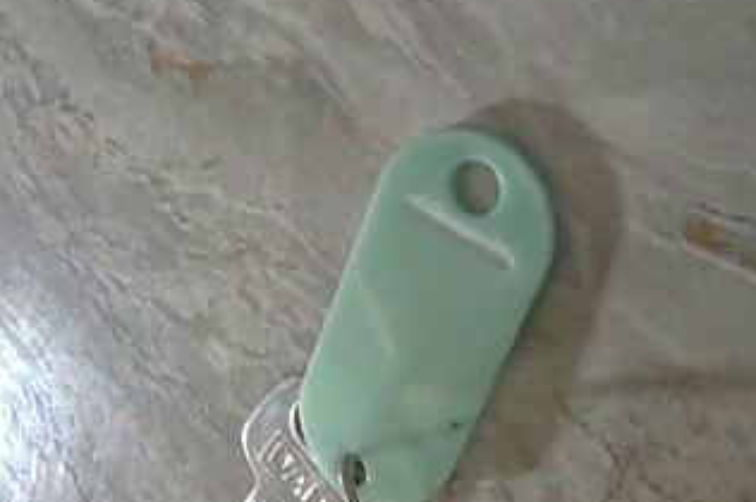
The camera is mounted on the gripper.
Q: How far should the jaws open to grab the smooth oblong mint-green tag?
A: approx. 2.2 cm
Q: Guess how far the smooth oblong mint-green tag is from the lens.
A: approx. 10.5 cm
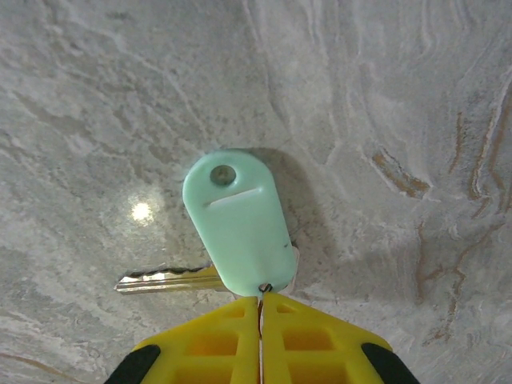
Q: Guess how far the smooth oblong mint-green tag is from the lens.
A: approx. 7.5 cm
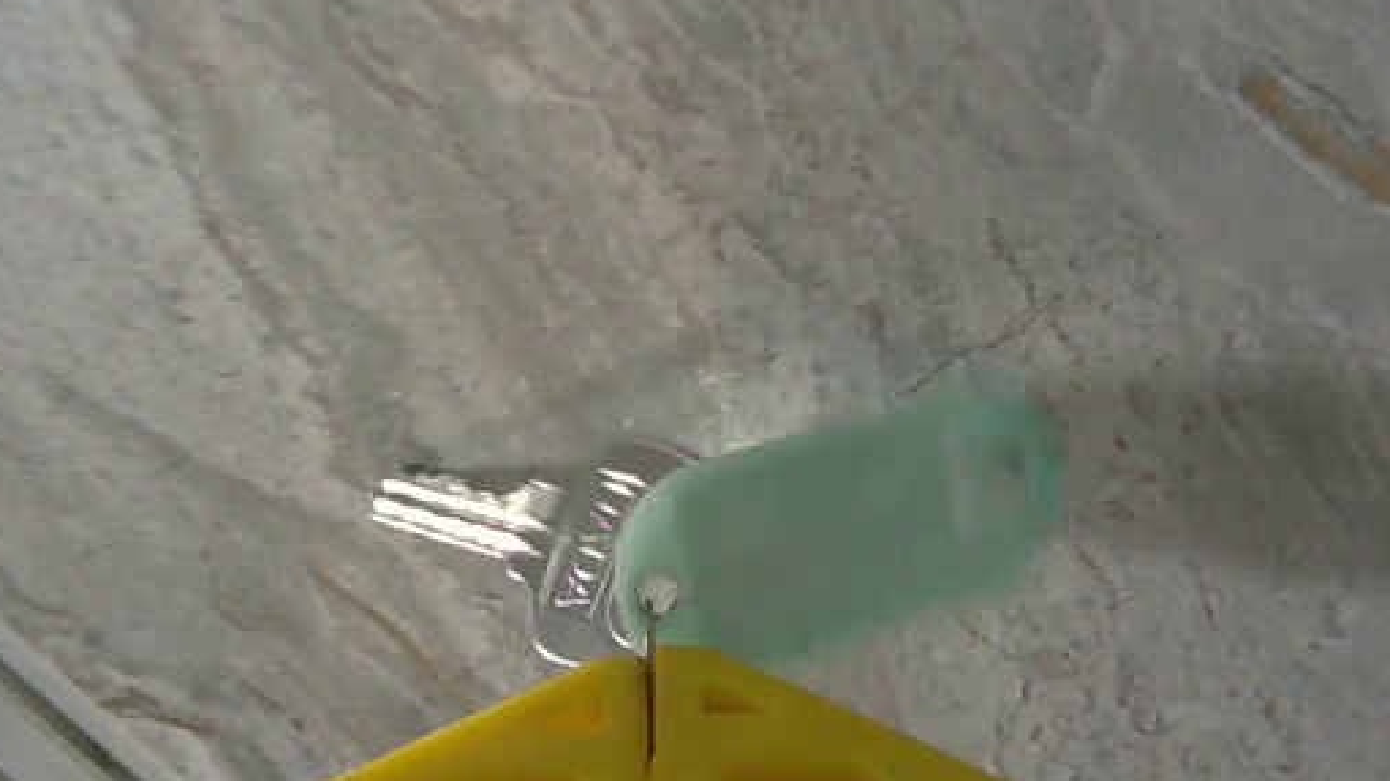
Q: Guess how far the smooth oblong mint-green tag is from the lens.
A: approx. 12.0 cm
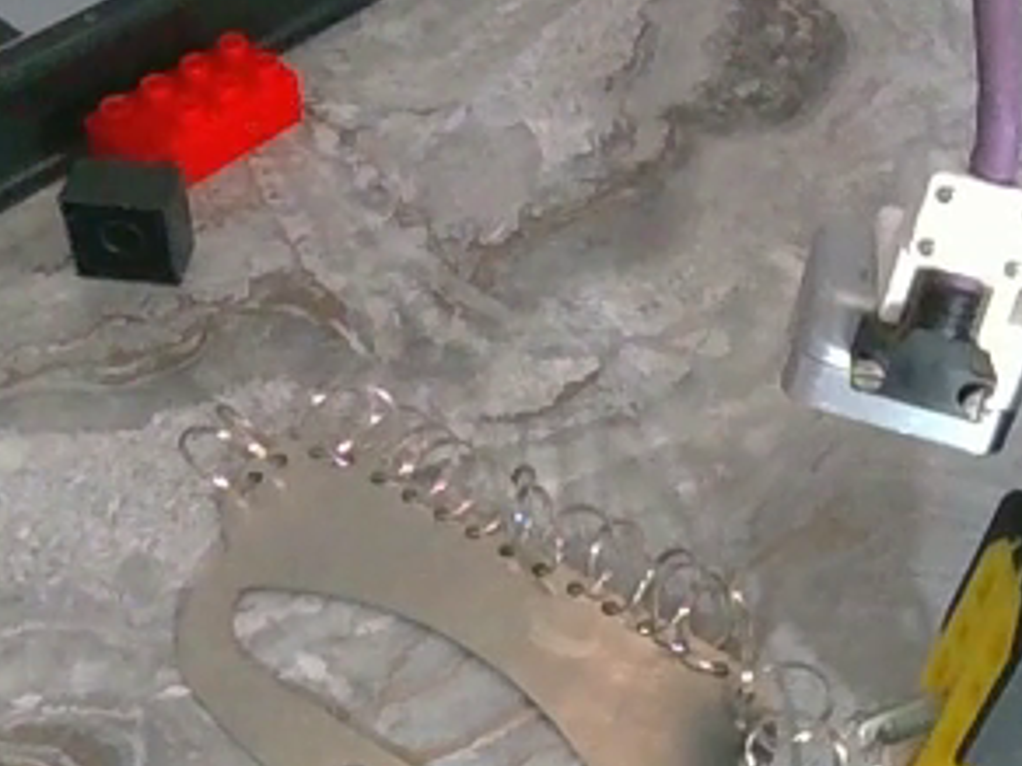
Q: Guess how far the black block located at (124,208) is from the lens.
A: approx. 38.7 cm
